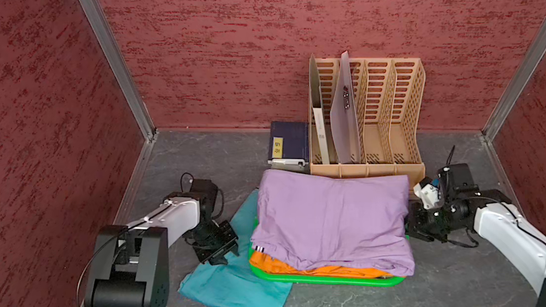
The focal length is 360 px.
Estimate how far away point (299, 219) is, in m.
0.865
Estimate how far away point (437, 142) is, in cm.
121.2
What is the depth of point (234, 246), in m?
0.853
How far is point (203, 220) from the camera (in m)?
0.726
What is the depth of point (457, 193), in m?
0.702
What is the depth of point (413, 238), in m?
0.834
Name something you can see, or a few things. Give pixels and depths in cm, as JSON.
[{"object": "dark blue book", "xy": [288, 139], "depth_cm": 120.1}, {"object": "white booklet in organizer", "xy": [321, 134], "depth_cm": 92.4}]
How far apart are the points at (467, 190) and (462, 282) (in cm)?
33.1
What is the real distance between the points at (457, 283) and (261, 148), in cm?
69.7
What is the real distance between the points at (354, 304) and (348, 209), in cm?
22.9
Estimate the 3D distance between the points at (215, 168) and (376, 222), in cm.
54.3
